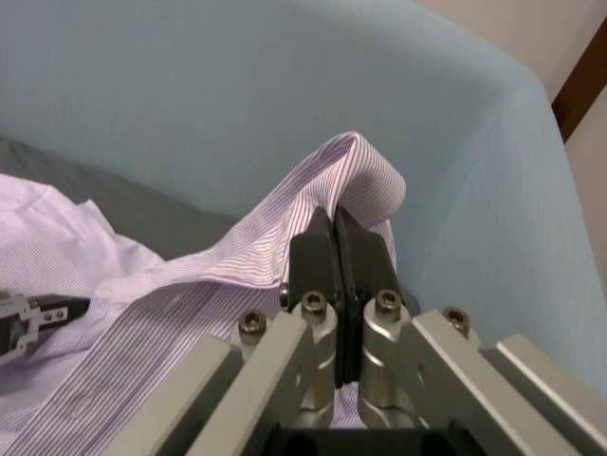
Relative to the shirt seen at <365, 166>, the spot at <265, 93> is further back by 37.4 cm.
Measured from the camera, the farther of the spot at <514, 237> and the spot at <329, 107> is the spot at <329, 107>.
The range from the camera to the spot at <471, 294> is 47.7 cm.
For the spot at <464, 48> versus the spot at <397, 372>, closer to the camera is the spot at <397, 372>.
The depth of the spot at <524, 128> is 46.4 cm.
